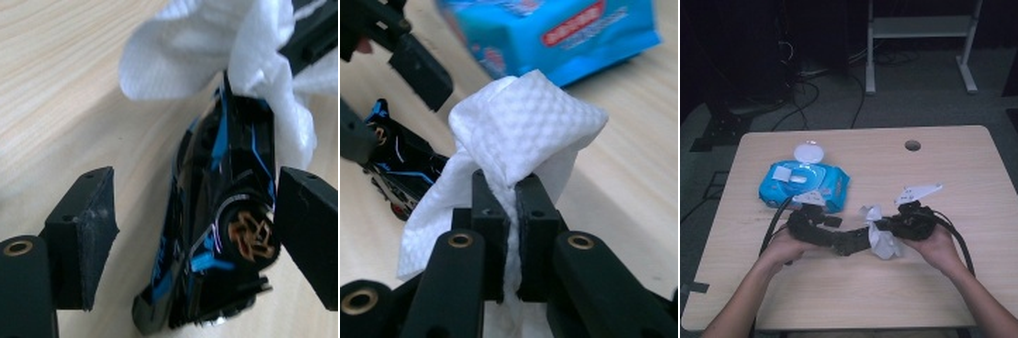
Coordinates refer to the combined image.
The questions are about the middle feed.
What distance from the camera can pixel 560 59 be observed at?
21.7 centimetres

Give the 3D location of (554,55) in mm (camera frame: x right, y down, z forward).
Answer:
(30, -77, 214)

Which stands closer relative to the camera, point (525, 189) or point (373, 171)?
point (525, 189)

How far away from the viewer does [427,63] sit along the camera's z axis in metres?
0.160

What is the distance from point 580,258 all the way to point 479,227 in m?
0.024

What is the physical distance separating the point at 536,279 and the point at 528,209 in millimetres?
18

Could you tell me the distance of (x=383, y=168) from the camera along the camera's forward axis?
14.8 cm

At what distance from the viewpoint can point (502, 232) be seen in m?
0.074

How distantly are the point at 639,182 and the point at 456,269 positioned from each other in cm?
16.5

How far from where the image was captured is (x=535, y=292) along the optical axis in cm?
7.8

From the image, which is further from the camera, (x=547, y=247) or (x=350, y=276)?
(x=350, y=276)

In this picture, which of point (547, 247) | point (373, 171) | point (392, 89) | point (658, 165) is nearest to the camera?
point (547, 247)

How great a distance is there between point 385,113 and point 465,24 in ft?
0.407

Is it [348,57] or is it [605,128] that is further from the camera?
[605,128]

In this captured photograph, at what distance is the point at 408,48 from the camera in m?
0.159

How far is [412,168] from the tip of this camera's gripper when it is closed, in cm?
6.2

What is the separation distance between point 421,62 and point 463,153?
0.093 m

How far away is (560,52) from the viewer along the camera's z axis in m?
0.215

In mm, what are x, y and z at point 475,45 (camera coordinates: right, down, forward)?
(-27, -101, 248)

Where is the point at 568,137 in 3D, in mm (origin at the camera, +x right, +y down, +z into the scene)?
(18, -10, 96)

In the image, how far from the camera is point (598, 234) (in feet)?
0.585

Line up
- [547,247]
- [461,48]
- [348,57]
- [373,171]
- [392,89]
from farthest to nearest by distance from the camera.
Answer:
1. [461,48]
2. [392,89]
3. [348,57]
4. [373,171]
5. [547,247]

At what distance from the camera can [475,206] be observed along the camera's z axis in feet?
0.255

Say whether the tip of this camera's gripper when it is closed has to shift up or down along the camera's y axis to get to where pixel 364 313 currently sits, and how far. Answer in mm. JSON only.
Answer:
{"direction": "down", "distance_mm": 17}

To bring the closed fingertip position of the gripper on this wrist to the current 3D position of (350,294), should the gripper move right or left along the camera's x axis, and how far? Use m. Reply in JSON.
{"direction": "left", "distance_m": 0.023}

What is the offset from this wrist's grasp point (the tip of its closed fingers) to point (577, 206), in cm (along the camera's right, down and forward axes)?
(4.5, 1.6, 7.6)

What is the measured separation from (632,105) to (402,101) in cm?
18.2
